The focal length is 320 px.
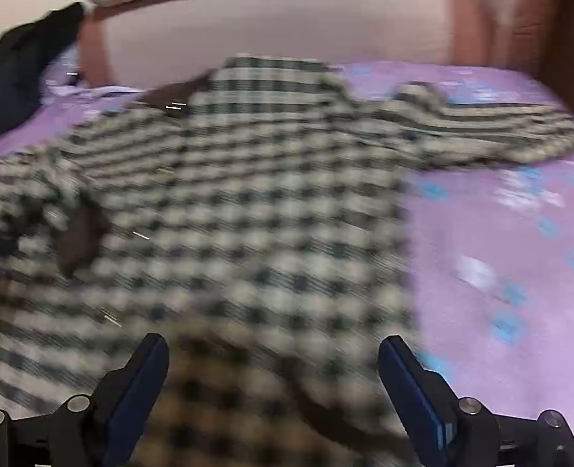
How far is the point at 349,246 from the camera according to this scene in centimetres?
23.7

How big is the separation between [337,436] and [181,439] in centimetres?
9.4

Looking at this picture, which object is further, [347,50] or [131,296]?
[347,50]

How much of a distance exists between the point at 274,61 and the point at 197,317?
291mm

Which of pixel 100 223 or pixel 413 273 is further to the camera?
pixel 100 223

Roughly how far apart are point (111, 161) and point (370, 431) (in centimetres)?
38.6

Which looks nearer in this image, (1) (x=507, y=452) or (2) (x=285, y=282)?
(1) (x=507, y=452)

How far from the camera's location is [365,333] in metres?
0.197

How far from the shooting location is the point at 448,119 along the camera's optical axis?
31.9 centimetres

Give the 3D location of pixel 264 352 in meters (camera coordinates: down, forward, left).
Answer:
(0.075, 0.194, 0.014)

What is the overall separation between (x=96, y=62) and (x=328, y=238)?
1.849 ft

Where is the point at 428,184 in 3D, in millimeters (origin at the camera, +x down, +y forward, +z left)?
(-47, 283, -134)

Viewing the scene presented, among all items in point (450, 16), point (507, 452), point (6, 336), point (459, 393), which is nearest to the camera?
point (507, 452)

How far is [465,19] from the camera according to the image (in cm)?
42.8

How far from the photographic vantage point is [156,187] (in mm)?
307

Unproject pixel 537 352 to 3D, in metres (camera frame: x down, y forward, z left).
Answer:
(0.083, 0.169, -0.183)

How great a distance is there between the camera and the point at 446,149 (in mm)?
282

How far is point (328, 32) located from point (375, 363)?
497 mm

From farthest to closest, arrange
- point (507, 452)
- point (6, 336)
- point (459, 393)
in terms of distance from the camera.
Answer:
point (6, 336) → point (459, 393) → point (507, 452)

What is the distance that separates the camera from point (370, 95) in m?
0.401

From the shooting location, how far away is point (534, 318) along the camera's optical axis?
0.186 m

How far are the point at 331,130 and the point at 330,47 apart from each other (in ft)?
0.855

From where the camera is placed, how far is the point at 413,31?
448mm
